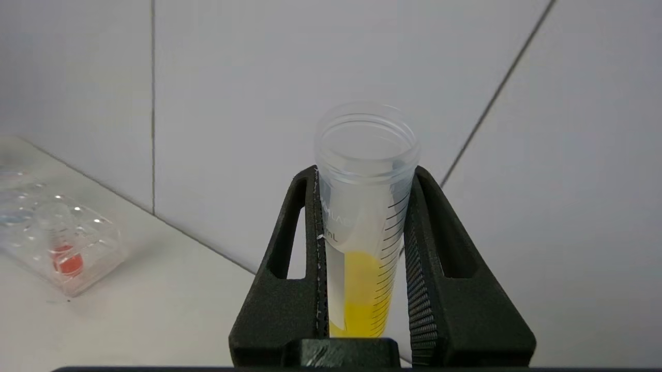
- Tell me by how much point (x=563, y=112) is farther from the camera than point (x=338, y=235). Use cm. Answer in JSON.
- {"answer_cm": 18.3}
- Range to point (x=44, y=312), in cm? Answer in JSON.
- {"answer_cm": 41.1}
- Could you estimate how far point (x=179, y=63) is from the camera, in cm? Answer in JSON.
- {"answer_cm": 42.8}
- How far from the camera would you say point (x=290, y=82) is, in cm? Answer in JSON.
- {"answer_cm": 38.6}
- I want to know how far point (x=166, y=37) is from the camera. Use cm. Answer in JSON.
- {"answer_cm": 41.7}
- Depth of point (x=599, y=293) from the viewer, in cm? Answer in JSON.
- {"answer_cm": 36.6}
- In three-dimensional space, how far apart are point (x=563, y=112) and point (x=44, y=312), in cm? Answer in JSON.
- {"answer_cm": 61.5}
